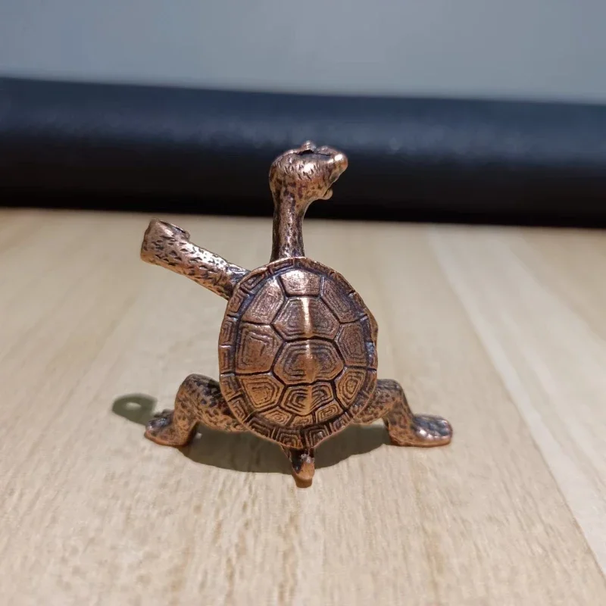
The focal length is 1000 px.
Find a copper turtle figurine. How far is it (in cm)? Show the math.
Position in the image: (286, 335)
Endpoints: (271, 166), (310, 481)
Span in pixels = sqrt((310 - 271)^2 + (481 - 166)^2) = 317 px
Real span ≈ 3.8 cm
Depth = focal length * real span / span in pixels = 1000 * 3.8 / 317 = 12.0 cm
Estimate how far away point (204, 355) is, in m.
0.157
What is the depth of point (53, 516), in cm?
11.5
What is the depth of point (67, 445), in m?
0.128
